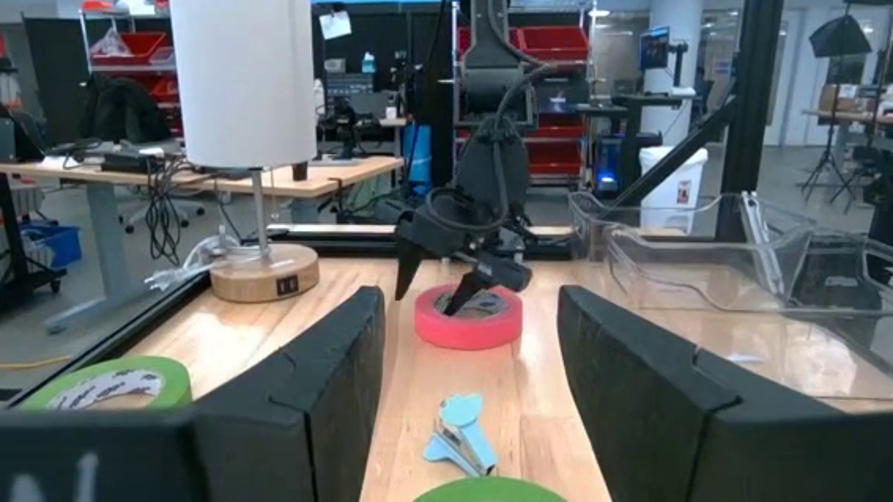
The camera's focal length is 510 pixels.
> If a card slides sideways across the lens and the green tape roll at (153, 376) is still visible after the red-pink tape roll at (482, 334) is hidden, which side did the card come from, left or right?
Right
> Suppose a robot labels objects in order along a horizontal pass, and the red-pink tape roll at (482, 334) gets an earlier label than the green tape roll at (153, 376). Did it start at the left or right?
Right
